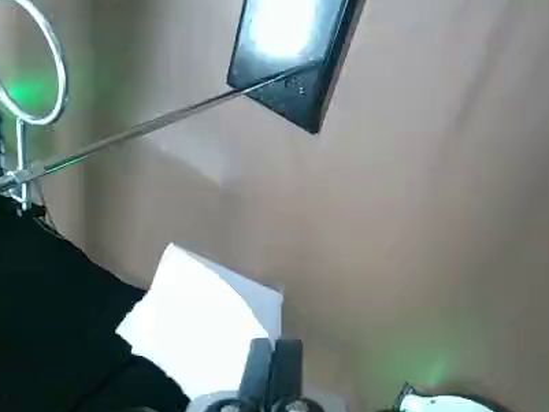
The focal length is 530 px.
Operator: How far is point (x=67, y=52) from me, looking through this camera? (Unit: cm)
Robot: Somewhere near 81.2 cm.
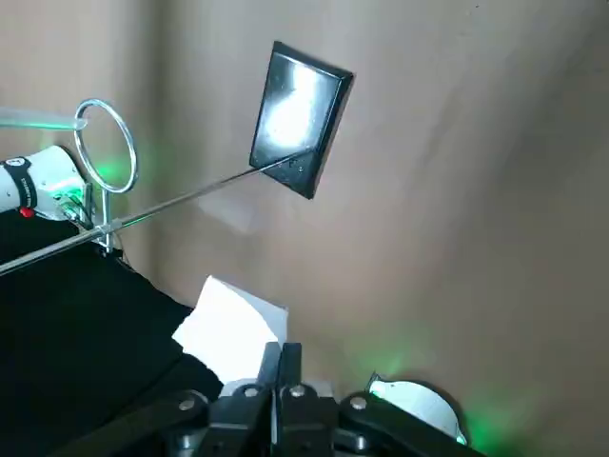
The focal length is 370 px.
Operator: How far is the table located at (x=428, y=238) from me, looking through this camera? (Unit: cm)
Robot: Somewhere near 54.3 cm.
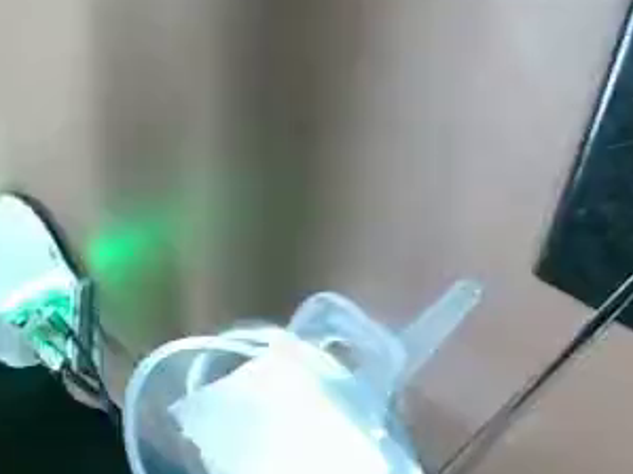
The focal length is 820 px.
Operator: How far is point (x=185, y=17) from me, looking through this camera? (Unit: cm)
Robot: Somewhere near 65.7 cm.
